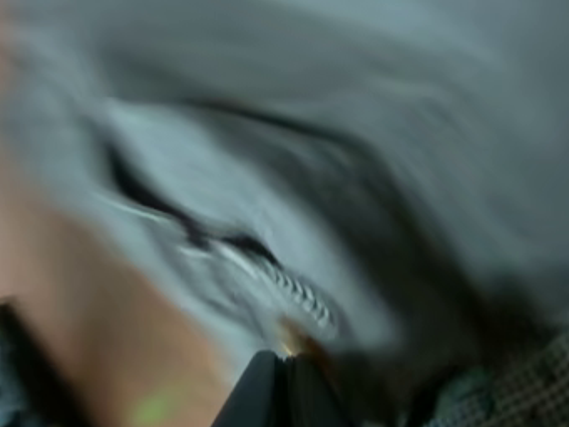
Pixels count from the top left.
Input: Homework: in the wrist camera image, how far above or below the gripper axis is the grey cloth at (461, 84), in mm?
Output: 37 mm up in the tool frame.
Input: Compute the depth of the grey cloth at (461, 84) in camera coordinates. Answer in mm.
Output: I'd estimate 135 mm.
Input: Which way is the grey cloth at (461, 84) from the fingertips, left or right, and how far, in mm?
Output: 44 mm right or so.
